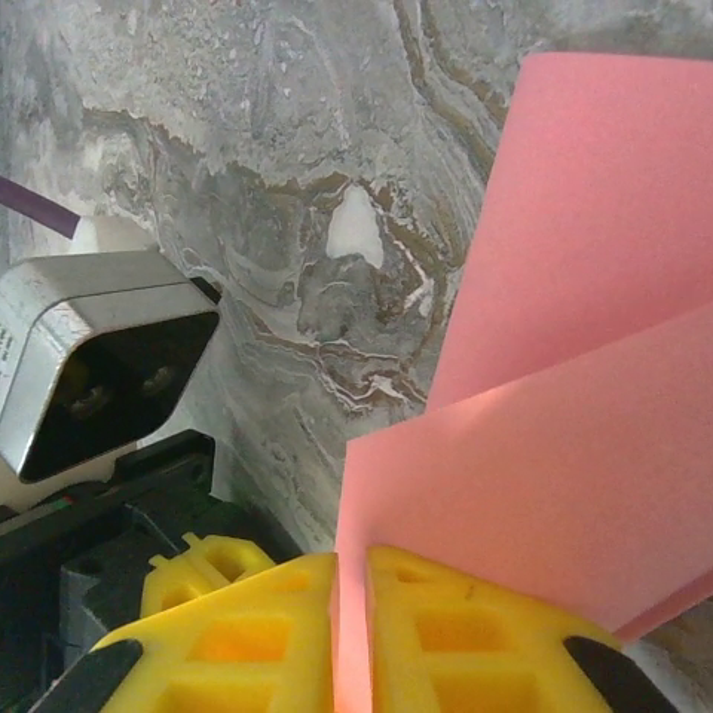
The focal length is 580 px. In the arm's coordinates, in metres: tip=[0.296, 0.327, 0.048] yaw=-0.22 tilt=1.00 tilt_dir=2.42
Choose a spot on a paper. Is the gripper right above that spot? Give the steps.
Paper: pixel (609, 456)
Going straight down, the gripper lands at: (363, 573)
Offset right in the image ≈ 0.041 m
Offset up in the image ≈ 0.024 m
Image right, in the arm's axes = (cos(yaw), sin(yaw)) = (cos(-0.22), sin(-0.22)) = (0.976, -0.218)
Image up, in the arm's axes = (-sin(yaw), cos(yaw)) = (0.218, 0.976)
Move = offset right × image right + offset up × image up = 0.041 × (0.976, -0.218) + 0.024 × (0.218, 0.976) = (0.045, 0.014) m
Target = tip + move = (0.296, 0.327) + (0.045, 0.014) = (0.341, 0.341) m
Length of the move = √(0.045² + 0.014²) = 0.047 m
Lined up (within 0.02 m)? 0.047 ≥ 0.02, so no
